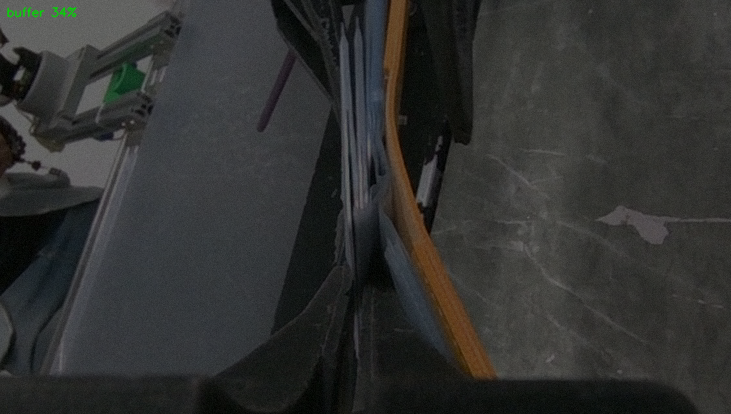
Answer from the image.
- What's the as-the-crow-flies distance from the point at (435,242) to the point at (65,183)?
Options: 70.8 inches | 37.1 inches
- 37.1 inches
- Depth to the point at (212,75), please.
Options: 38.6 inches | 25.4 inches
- 25.4 inches
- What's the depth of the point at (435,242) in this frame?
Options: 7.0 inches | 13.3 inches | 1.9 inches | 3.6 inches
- 13.3 inches
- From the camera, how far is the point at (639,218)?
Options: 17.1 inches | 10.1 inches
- 10.1 inches
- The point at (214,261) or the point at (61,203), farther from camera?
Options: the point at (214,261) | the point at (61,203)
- the point at (61,203)
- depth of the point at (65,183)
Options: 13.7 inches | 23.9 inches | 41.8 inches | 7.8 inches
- 41.8 inches
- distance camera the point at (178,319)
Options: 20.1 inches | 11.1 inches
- 20.1 inches
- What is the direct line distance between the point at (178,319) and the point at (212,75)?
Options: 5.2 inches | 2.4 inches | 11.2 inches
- 11.2 inches
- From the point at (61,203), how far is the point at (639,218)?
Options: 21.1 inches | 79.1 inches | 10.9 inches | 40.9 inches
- 40.9 inches
